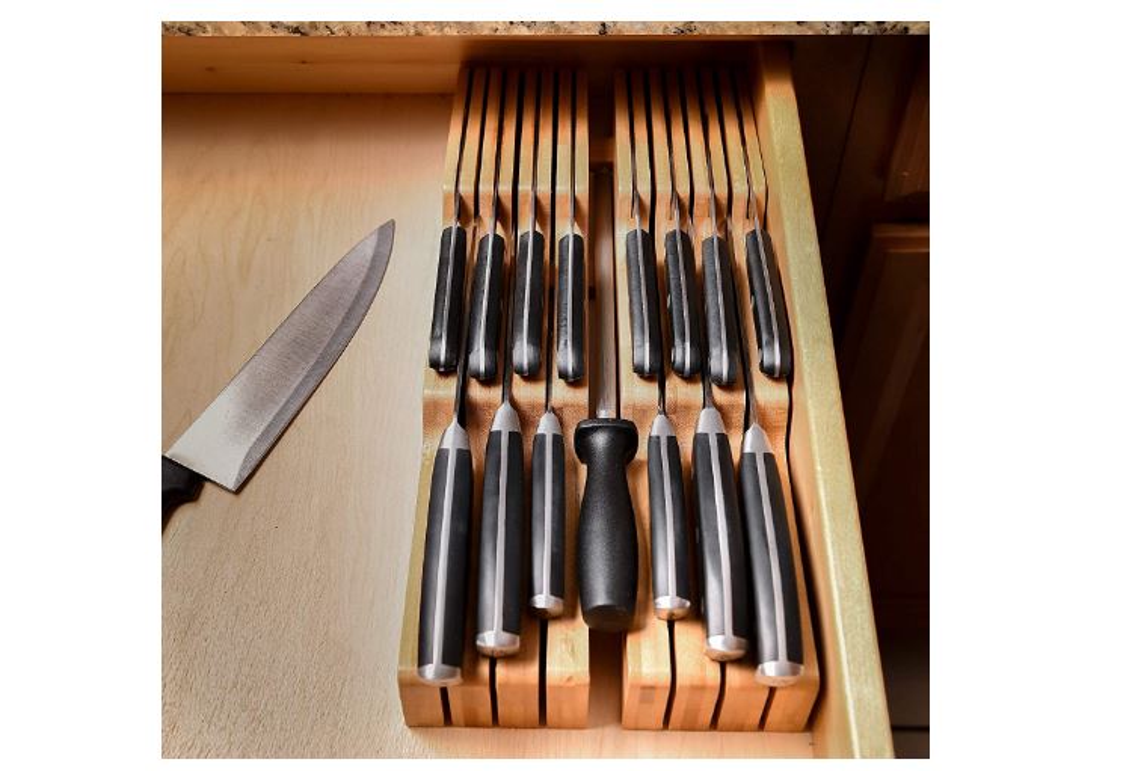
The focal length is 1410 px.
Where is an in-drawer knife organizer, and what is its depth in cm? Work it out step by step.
Position in the image: (670, 388)
Opposite edges: (607, 76), (630, 727)
Apparent span = sqrt((630 - 607)^2 + (727 - 76)^2) = 651 px
True span: about 41.0 cm
Distance from the camera = focal length * true span / apparent span = 1410 * 41.0 / 651 = 88.8 cm
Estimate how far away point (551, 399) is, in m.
0.888
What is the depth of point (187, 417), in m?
0.943
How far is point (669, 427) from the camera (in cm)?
86.4
